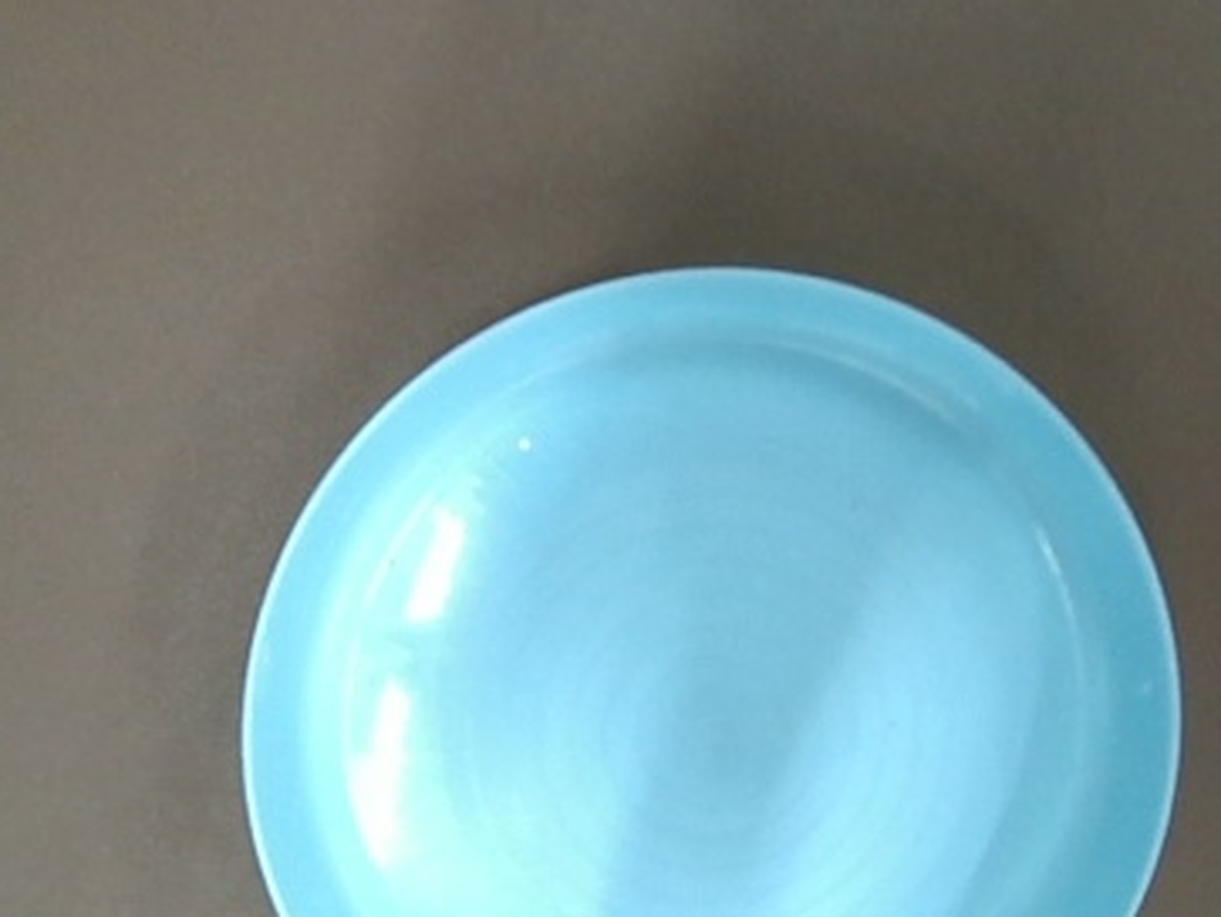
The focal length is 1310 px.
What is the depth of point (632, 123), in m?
0.253
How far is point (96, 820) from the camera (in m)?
0.268
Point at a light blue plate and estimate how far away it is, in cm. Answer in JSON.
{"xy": [720, 615], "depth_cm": 26.5}
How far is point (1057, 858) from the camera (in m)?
0.275
